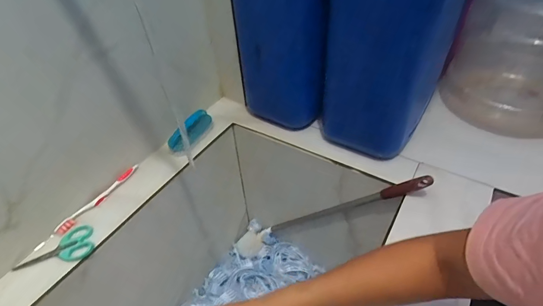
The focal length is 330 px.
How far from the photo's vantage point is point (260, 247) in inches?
37.33

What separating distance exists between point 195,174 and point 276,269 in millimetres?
351

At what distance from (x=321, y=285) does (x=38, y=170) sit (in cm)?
52.0

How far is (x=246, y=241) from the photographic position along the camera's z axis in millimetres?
950

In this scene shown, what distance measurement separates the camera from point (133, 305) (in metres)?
0.753

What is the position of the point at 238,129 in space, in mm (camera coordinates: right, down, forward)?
(-75, -55, 765)

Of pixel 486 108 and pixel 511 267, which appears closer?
pixel 511 267

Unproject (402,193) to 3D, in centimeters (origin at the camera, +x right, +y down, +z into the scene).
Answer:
(24.3, 7.5, 61.7)

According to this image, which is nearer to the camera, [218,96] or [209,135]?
[209,135]

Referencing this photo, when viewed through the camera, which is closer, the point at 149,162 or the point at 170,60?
the point at 149,162

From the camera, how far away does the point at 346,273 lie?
14.94 inches

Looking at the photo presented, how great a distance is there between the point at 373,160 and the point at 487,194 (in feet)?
0.699

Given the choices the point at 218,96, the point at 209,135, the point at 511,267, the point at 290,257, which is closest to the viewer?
the point at 511,267

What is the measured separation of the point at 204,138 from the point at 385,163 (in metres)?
0.381

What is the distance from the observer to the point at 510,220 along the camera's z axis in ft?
0.977

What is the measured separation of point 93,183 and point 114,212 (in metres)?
0.082

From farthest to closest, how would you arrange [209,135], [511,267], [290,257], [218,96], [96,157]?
[290,257]
[218,96]
[209,135]
[96,157]
[511,267]

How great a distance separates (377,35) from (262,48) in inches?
15.60

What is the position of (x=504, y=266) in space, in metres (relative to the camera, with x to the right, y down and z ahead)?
(0.200, 0.097, 0.285)

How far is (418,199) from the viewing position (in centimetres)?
60.5

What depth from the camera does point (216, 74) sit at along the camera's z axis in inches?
30.90

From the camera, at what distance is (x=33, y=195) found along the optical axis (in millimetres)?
578

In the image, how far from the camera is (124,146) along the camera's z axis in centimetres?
65.3
